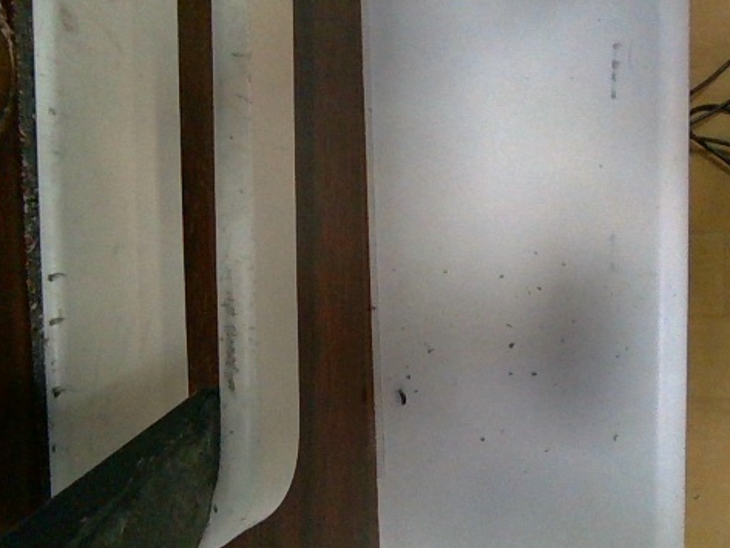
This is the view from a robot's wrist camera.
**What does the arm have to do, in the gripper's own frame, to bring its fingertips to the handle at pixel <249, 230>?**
left: 3.7 centimeters; up: 3.0 centimeters; forward: 0.7 centimeters

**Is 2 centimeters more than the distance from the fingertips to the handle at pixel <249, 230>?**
no

